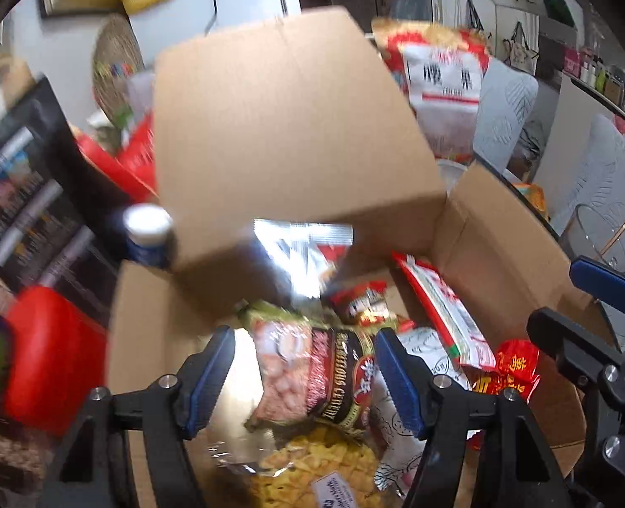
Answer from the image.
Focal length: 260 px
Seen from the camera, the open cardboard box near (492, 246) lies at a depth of 158 mm.
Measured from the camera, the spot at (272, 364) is 123 mm away.
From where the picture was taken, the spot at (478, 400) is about 62 mm away.
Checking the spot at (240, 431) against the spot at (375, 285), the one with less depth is the spot at (240, 431).
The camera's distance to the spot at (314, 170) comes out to 184 mm.
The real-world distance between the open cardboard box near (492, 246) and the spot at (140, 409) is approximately 222 mm.
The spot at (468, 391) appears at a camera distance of 68 mm.
